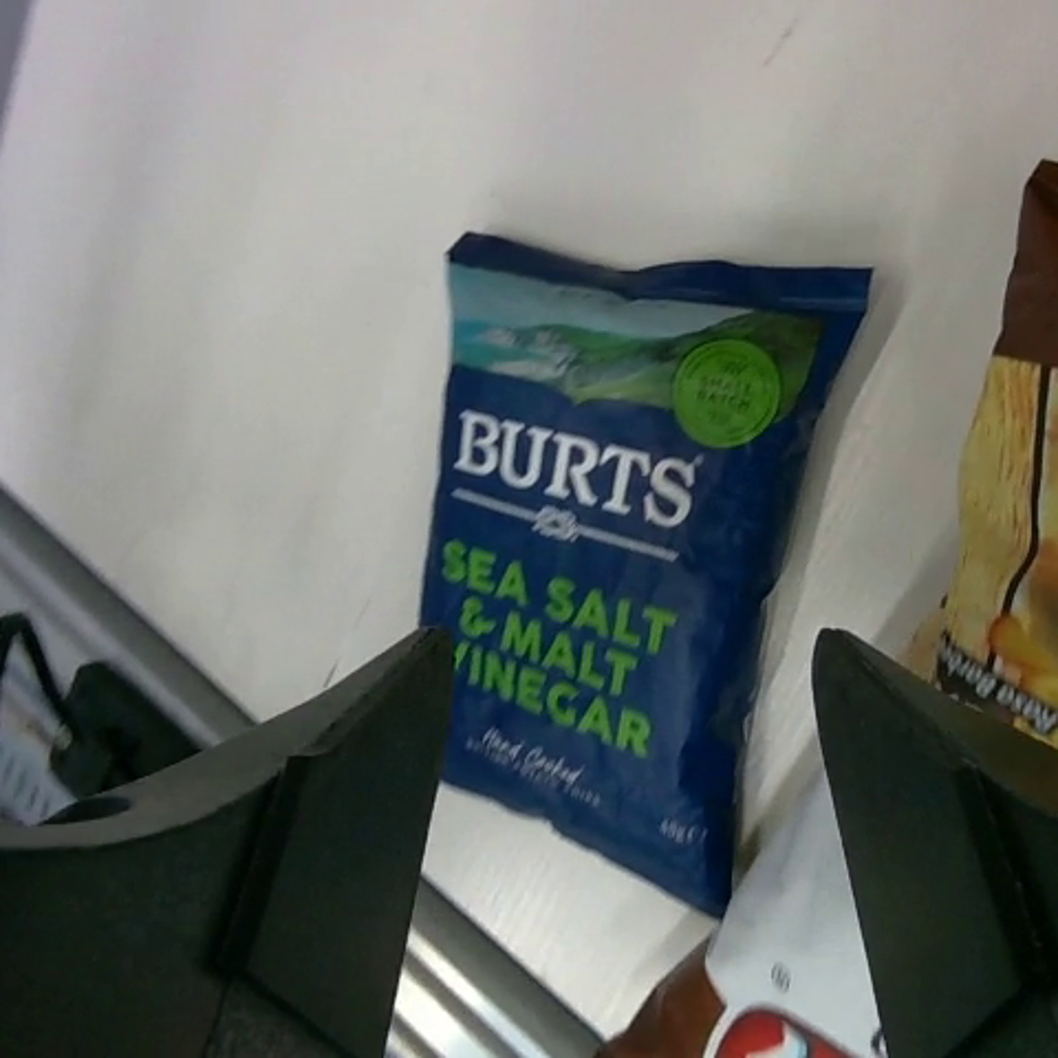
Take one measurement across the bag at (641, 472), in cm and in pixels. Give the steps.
Real span ~ 18.5 cm
Endpoints: (608, 855), (660, 267)
Apparent span = sqrt((660 - 608)**2 + (855 - 267)**2) = 590 px
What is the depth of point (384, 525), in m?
0.327
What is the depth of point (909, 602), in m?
0.251
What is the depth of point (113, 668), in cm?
39.7
